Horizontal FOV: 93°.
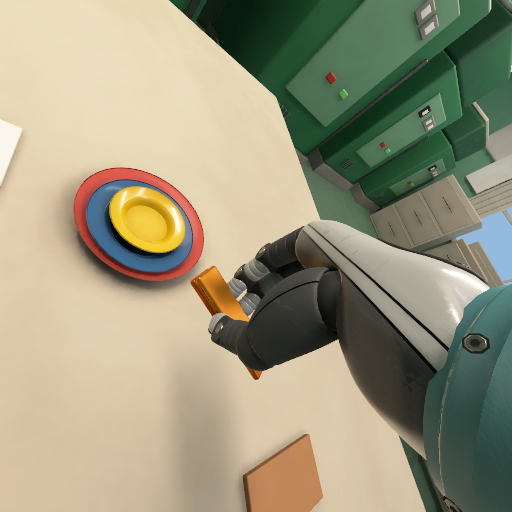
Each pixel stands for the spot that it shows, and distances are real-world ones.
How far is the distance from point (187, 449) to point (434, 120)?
4.062 metres

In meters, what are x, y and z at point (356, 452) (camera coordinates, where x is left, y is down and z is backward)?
(-0.196, 0.384, -0.468)

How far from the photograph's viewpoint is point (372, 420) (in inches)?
21.74

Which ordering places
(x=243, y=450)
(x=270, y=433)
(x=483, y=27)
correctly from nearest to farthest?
(x=243, y=450)
(x=270, y=433)
(x=483, y=27)

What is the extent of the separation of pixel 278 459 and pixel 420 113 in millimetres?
3683

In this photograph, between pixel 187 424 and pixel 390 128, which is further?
pixel 390 128

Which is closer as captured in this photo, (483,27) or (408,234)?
(483,27)

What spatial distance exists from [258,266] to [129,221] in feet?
0.732

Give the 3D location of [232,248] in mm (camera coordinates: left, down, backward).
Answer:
(44, -14, -451)

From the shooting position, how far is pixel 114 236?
0.295 meters

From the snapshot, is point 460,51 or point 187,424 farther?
point 460,51

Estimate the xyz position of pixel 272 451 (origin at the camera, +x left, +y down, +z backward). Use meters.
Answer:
(-0.023, 0.278, -0.341)

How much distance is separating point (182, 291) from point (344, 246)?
29.1 centimetres

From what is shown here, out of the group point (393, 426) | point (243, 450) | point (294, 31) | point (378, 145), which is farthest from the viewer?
point (378, 145)

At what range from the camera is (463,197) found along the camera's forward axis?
12.324 feet

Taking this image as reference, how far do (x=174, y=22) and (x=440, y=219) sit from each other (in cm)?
460.4

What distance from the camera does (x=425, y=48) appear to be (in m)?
1.968

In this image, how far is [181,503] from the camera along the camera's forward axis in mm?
245

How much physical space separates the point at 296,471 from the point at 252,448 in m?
0.084

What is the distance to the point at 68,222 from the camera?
27.5cm

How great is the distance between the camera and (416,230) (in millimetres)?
4137

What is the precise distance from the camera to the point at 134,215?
320mm

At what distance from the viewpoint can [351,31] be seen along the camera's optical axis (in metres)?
1.706
